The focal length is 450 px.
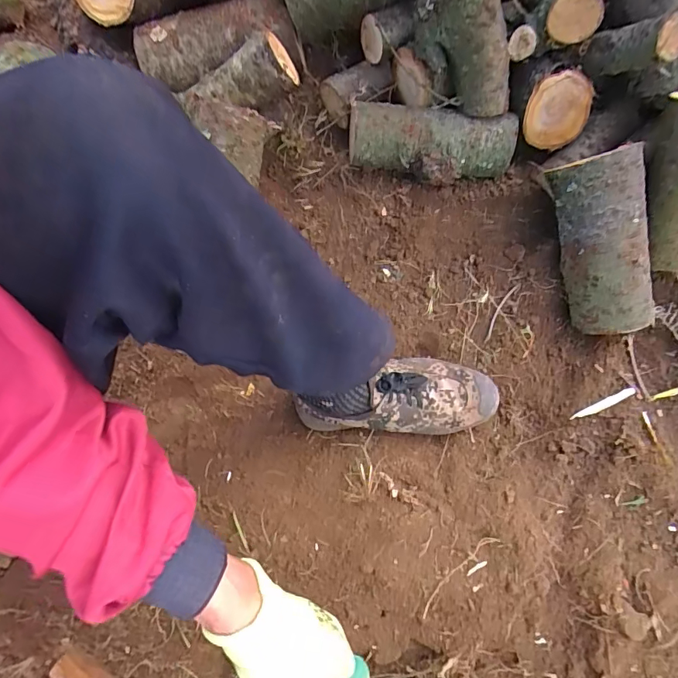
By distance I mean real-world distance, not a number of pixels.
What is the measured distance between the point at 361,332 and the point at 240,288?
0.145 m

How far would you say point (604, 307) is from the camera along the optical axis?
2.114ft

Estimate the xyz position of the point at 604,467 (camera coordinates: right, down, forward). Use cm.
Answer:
(34.7, 16.7, 58.3)

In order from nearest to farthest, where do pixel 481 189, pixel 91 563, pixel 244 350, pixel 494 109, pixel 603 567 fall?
pixel 91 563 < pixel 244 350 < pixel 603 567 < pixel 494 109 < pixel 481 189

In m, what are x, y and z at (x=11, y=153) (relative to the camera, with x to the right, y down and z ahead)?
(-0.145, -0.082, 0.198)

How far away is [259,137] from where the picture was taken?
0.658m

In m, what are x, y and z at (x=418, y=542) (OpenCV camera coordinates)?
(0.094, 0.241, 0.527)

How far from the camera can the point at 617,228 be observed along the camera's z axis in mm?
601

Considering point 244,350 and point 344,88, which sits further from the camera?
point 344,88

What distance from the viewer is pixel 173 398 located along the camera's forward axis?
693 mm

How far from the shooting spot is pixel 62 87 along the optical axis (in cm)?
19.7

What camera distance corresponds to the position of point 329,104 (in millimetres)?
773

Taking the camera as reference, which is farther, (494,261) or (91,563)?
(494,261)

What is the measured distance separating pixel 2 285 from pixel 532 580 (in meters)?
0.608

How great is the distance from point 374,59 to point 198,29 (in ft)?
0.945

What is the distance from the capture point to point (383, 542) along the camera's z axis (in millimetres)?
531

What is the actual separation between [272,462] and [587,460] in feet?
1.397

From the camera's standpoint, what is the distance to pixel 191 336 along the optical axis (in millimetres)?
321

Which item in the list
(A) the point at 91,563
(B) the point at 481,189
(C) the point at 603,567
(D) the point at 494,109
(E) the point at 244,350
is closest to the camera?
(A) the point at 91,563

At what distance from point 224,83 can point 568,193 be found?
0.528 meters

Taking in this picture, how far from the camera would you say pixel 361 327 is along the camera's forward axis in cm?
41.0

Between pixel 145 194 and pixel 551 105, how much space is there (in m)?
0.678
